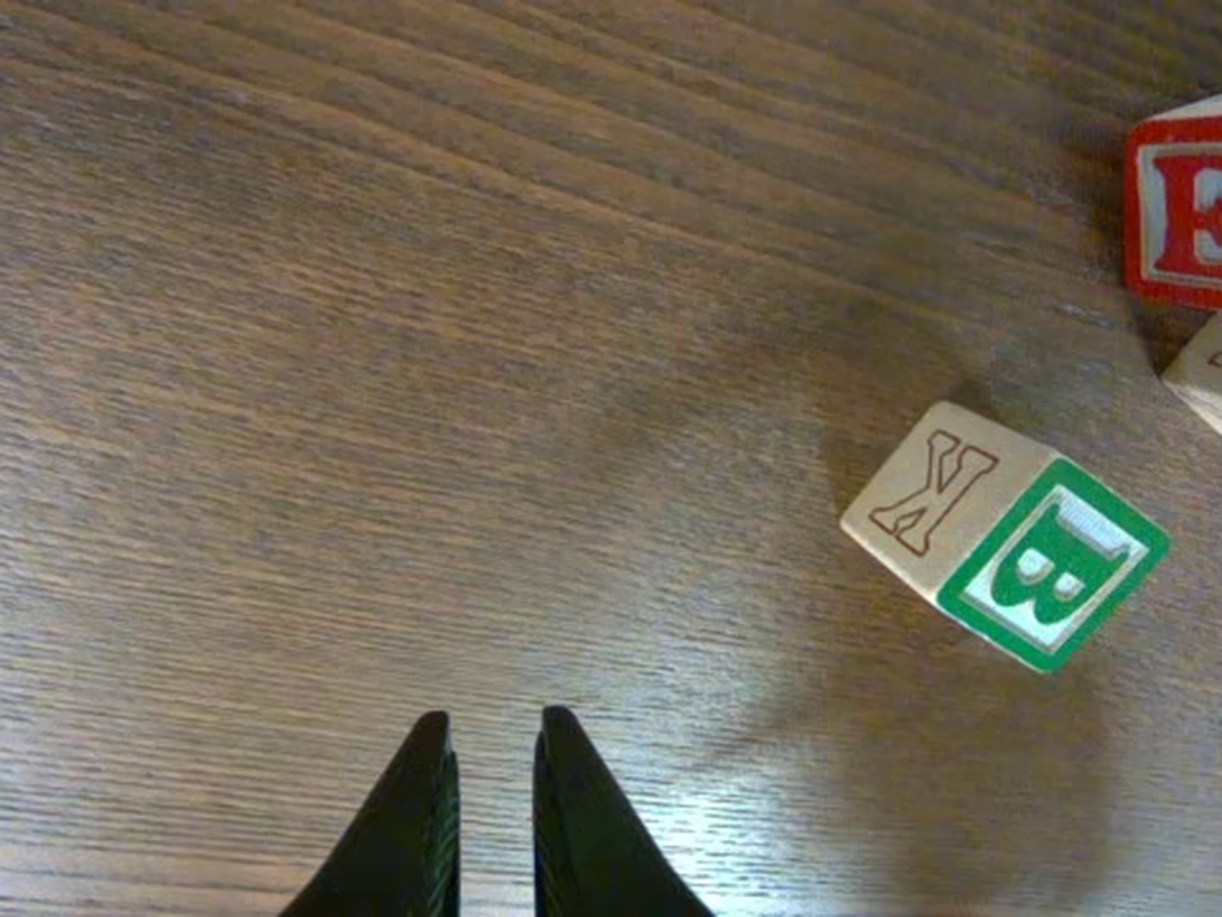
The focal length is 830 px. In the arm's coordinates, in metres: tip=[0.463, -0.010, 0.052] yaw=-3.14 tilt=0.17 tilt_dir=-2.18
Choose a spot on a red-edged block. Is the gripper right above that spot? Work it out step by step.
Red-edged block: at (1218, 164)
Going straight down, the gripper lands at: (465, 546)
Gap right in the picture: about 0.112 m
Gap up in the picture: about 0.067 m
Picture right, in the arm's axes = (cos(yaw), sin(yaw)) = (cos(-3.14), sin(-3.14)) = (-1.000, -0.002)
Picture up, in the arm's axes = (-sin(yaw), cos(yaw)) = (0.002, -1.000)
Move = gap right * picture right + gap up * picture up = 0.112 * (-1.000, -0.002) + 0.067 * (0.002, -1.000) = (-0.112, -0.067) m
Target = tip + move = (0.463, -0.010) + (-0.112, -0.067) = (0.351, -0.077) m
Distance to move = sqrt((-0.112)^2 + (-0.067)^2) = 0.131 m
Lined up (within 0.02 m)? 0.131 >= 0.02, so no
